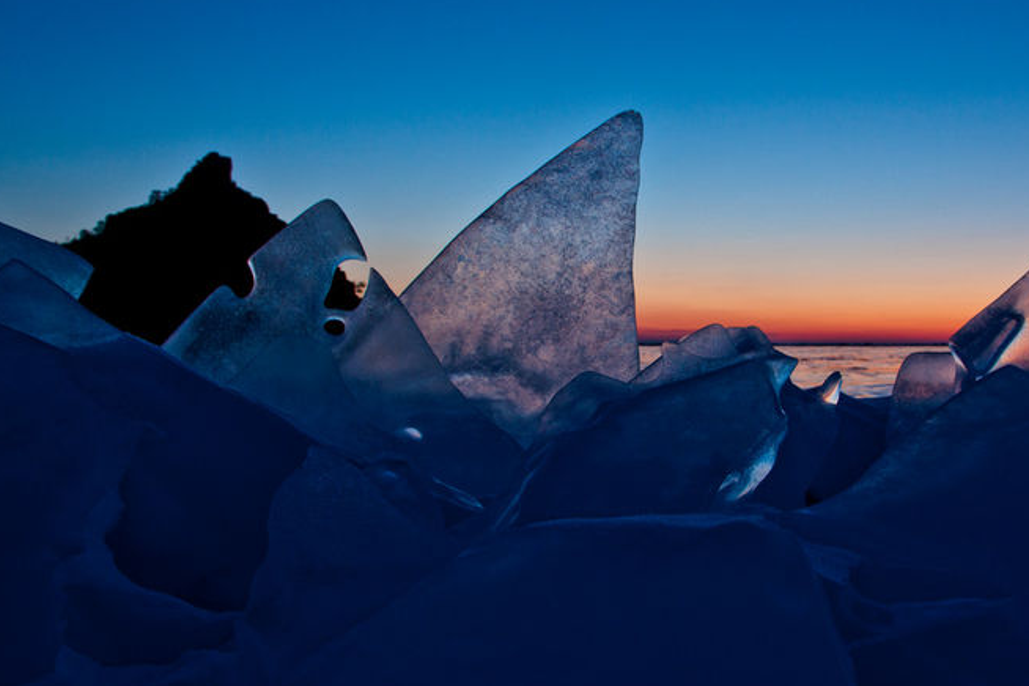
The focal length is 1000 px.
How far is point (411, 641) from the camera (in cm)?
102.5
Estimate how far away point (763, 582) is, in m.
1.070
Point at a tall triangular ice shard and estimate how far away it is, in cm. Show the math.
Pixel: (540, 282)
Endpoints: (471, 398), (638, 115)
Span in the image = √((638 - 471)² + (398 - 115)²) = 329 px
True span ≈ 74.2 cm
Distance = focal length × true span / span in the image = 1000 × 74.2 / 329 = 225.5 cm
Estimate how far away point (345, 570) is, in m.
1.216
